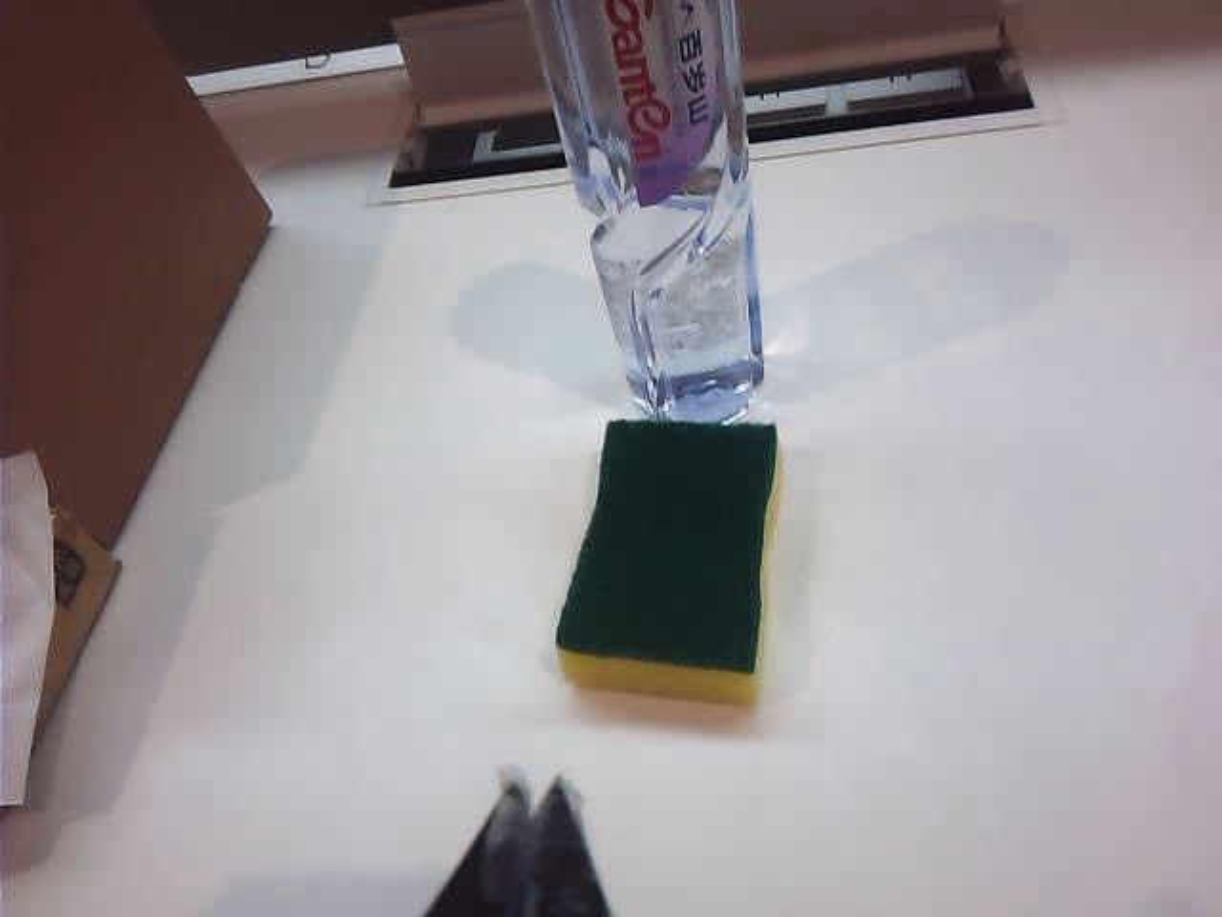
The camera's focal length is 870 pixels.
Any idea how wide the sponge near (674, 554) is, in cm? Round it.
7 cm
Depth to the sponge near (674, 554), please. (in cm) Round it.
31 cm
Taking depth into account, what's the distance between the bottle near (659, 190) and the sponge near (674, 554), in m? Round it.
0.13 m
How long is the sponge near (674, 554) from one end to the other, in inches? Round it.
4 in
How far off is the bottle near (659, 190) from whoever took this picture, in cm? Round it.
28 cm
